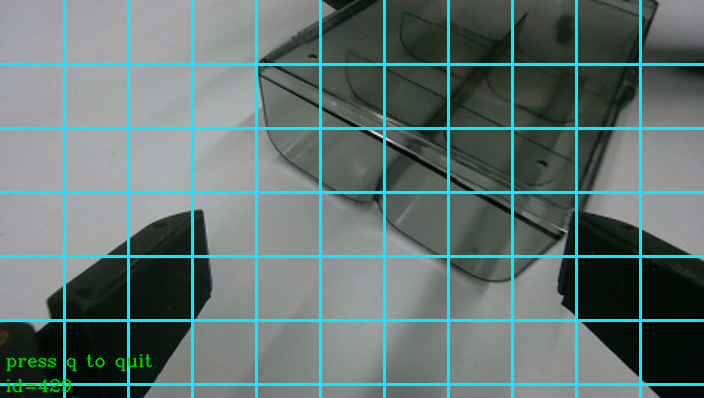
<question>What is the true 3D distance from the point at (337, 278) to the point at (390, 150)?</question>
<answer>Roughly 55 mm.</answer>
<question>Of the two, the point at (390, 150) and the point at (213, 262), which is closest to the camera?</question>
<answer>The point at (390, 150), by the look of it.</answer>
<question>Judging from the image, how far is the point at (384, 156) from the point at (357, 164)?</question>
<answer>About 16 mm apart.</answer>
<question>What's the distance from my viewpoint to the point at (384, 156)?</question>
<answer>Maybe 126 mm.</answer>
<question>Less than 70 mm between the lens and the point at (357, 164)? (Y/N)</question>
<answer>N</answer>
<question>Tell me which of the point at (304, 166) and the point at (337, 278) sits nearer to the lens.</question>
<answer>Going with the point at (337, 278).</answer>
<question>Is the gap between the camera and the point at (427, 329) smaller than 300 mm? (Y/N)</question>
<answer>Y</answer>
